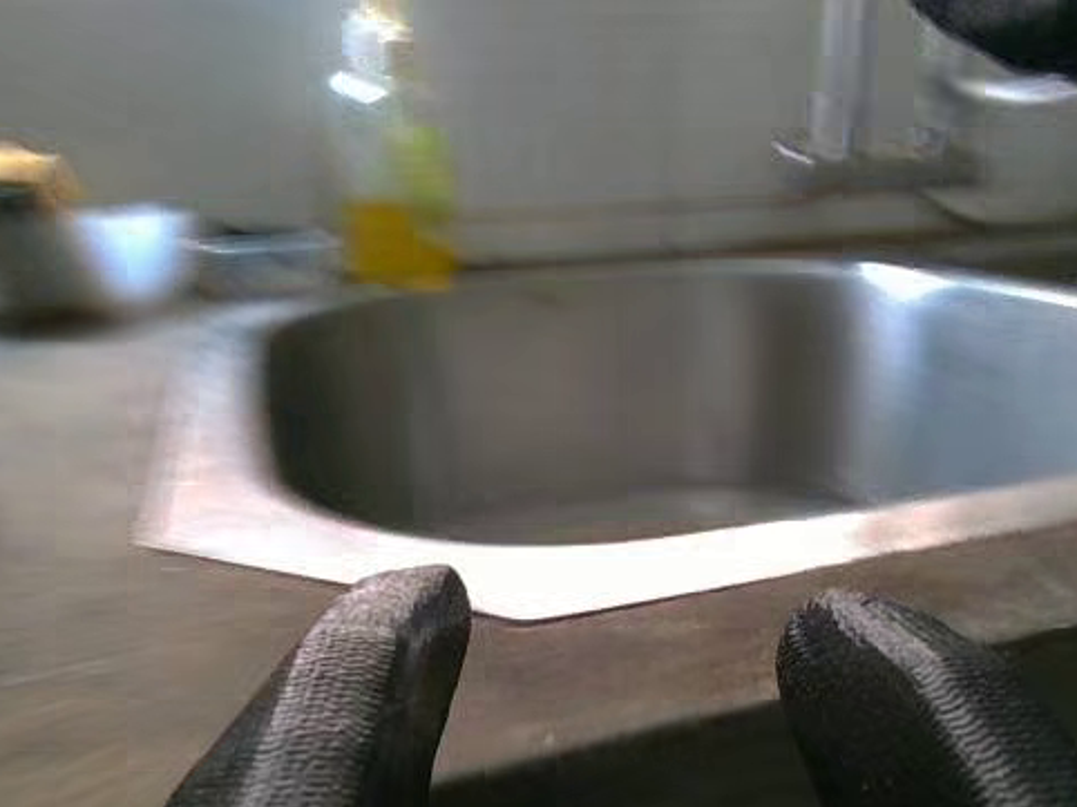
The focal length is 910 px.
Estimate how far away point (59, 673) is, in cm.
16.1
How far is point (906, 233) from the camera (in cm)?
78.0
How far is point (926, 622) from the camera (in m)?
0.088
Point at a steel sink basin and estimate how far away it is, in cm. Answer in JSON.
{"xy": [718, 463], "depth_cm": 70.1}
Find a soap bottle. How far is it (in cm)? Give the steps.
Position in the image: (389, 135)
Opposite edges: (341, 142), (441, 132)
Size in the image = sqrt((441 - 341)^2 + (142 - 132)^2) = 100 px
Real size ≈ 6.4 cm
Depth = focal length * real size / size in the image = 910 * 6.4 / 100 = 58.2 cm
